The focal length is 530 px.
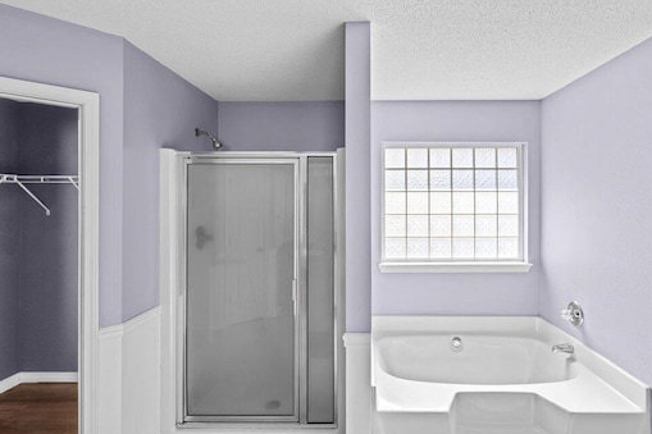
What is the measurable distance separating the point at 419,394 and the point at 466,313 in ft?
5.02

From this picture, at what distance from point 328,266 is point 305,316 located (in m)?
0.35

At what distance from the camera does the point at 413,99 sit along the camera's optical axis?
13.1 ft

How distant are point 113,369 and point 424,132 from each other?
2.64 metres

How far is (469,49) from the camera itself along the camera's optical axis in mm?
2720

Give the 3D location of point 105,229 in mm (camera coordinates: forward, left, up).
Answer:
(2710, 1091, -61)

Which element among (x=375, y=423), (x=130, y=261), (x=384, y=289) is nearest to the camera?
(x=375, y=423)

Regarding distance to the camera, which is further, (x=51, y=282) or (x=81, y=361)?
(x=51, y=282)

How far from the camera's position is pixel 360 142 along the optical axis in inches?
94.7

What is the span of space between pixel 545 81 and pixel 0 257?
3.66m

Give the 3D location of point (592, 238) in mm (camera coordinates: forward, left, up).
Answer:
(3064, -1585, -130)

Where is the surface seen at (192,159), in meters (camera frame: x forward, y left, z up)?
(3.42, 0.84, 0.37)

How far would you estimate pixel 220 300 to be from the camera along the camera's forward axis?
345cm

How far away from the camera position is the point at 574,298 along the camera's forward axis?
11.0 feet

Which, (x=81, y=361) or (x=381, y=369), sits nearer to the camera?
(x=81, y=361)

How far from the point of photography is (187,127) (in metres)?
3.78

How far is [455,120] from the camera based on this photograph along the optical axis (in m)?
4.02

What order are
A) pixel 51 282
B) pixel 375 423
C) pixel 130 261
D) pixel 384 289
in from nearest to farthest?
pixel 375 423
pixel 130 261
pixel 51 282
pixel 384 289

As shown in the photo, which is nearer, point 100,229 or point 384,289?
point 100,229

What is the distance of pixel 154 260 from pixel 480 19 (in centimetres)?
228

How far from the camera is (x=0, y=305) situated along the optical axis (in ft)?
11.6

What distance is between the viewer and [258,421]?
11.3 ft

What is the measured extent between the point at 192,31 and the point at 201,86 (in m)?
1.34
